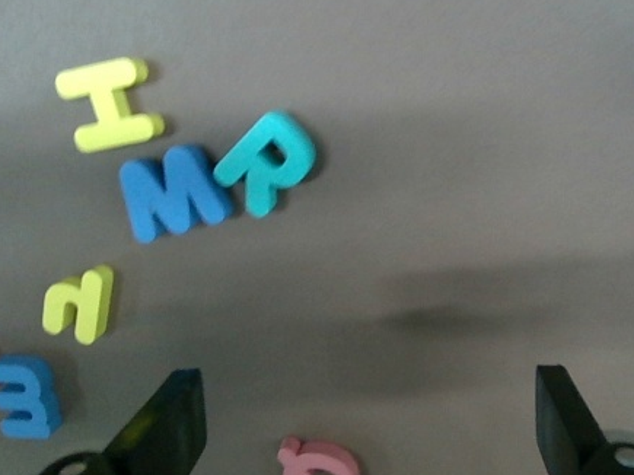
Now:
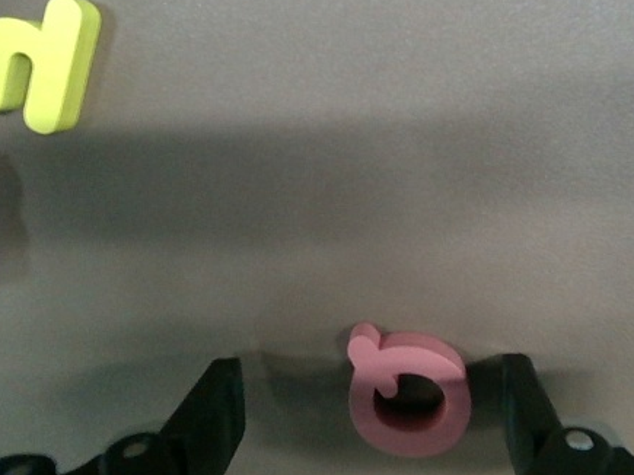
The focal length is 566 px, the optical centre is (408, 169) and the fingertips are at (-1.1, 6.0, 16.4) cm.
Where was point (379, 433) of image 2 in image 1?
out of view
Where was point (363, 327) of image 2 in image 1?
[289, 439]
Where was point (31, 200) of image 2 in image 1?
[83, 374]
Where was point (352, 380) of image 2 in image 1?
[282, 474]
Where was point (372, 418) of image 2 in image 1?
out of view
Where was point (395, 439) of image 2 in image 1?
out of view
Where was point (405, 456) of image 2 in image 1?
out of view
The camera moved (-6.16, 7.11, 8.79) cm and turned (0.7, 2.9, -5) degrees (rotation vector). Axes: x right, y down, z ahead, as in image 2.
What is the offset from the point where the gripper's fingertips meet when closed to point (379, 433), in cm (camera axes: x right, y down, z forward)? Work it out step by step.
Match in image 1: out of view, so can't triangulate
Estimated depth ≈ 14.5 cm
Right of the camera = (x − centre x) × depth ÷ focal length = (379 − 408) × 14.5 ÷ 566 = -0.7 cm
Down from the camera = (y − centre y) × depth ÷ focal length = (433 − 169) × 14.5 ÷ 566 = 6.8 cm
From the fingertips = (right, down, depth) − fingertips = (-0.7, 6.8, 14.5) − (-1.1, 6.0, 16.4) = (0.4, 0.8, -1.9) cm
If I closed now, would that point be between the fingertips? yes
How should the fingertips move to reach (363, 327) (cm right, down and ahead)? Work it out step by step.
Match in image 1: (289, 439)
Lens distortion: small
Without the rotation = (289, 439) rotated by (-0.7, -2.9, 5) degrees = (234, 438)
Disparity in x = 234 − 363 = -129 px
Pixels from centre = 234 − 408 = -174 px
Depth = (focal length × move right − pixels from centre × move ahead) ÷ disparity = (566 × (-6.16) − (-174) × 8.79) ÷ (-129) = (-3486.56 − (-1529.46)) ÷ (-129) = -1957.1 ÷ (-129) = 15.2 cm
Right of the camera = (x − centre x) × depth ÷ focal length = (363 − 408) × 15.2 ÷ 566 = -1.2 cm
Down from the camera = (y − centre y) × depth ÷ focal length = (327 − 169) × 15.2 ÷ 566 = 4.2 cm
From the fingertips = (right, down, depth) − fingertips = (-1.2, 4.2, 15.2) − (-1.1, 6.0, 16.4) = (-0.1, -1.8, -1.2) cm
If I closed now, would that point be between the fingertips? no
